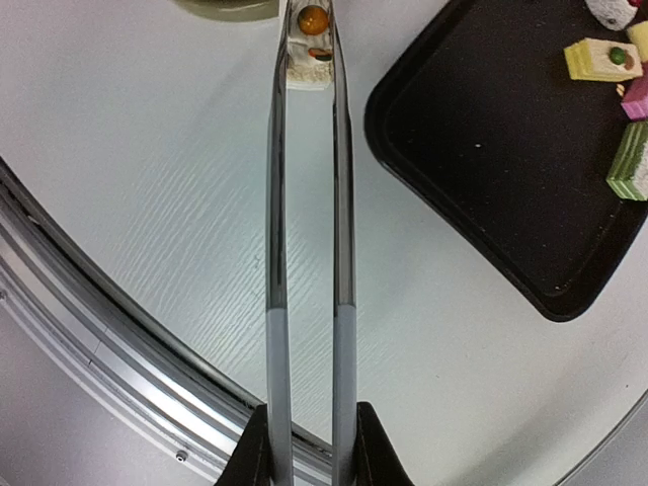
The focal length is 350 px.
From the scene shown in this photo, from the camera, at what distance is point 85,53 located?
22.0cm

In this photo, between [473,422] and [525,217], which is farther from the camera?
[473,422]

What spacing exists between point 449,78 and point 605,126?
6.10 inches

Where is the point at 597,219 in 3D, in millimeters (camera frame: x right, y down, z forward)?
(241, -21, 231)

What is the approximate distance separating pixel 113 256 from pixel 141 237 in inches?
1.32

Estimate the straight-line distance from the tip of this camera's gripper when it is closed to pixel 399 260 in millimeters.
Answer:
168

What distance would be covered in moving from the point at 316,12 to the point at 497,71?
0.542ft

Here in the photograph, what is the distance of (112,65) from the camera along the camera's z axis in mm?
223

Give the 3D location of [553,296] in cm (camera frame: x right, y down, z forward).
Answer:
(19.7, 4.4, 24.3)

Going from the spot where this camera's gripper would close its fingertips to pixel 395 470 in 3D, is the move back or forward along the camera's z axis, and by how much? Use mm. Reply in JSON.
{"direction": "back", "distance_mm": 33}

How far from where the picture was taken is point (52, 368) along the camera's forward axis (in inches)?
10.48

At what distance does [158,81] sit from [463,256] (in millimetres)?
265

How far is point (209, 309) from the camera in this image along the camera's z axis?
10.18 inches

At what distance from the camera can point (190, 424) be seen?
0.884ft

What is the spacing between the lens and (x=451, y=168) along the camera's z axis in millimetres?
230

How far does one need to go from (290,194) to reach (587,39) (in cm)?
26.1

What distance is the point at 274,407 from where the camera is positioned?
72mm

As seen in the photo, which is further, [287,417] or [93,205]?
[93,205]

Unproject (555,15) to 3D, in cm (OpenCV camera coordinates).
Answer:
(20.0, -19.1, 20.0)

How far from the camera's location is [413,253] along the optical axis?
24.4cm

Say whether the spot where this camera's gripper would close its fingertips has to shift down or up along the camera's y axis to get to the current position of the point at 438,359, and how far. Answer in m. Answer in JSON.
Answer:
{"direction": "down", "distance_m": 0.042}

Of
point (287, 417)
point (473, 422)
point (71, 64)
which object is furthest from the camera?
point (473, 422)

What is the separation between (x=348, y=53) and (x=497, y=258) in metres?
0.177

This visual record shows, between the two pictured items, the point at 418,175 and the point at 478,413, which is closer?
the point at 418,175

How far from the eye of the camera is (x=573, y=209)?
9.10 inches

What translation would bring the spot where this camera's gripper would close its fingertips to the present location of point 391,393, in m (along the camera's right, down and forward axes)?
(0.062, 0.072, 0.174)

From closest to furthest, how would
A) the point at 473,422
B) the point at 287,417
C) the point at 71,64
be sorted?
the point at 287,417 → the point at 71,64 → the point at 473,422
